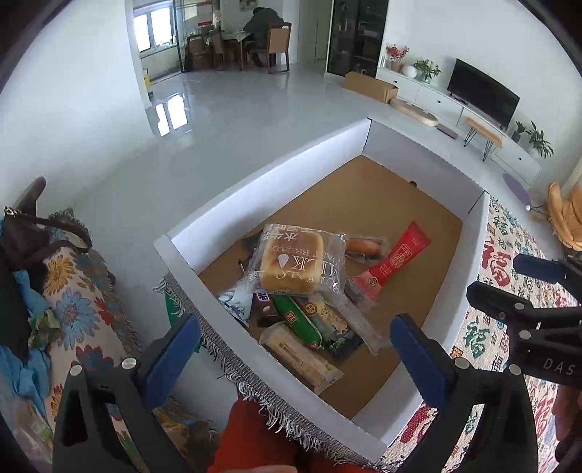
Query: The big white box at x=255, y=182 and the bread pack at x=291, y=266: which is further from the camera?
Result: The big white box
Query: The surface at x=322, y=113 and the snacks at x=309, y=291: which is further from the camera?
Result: The surface at x=322, y=113
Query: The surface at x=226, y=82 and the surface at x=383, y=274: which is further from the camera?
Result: The surface at x=226, y=82
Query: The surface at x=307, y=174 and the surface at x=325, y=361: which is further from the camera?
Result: The surface at x=307, y=174
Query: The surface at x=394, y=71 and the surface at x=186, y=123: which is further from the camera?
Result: The surface at x=394, y=71
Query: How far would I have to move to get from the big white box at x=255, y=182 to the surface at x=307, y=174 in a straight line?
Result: Roughly 121 mm
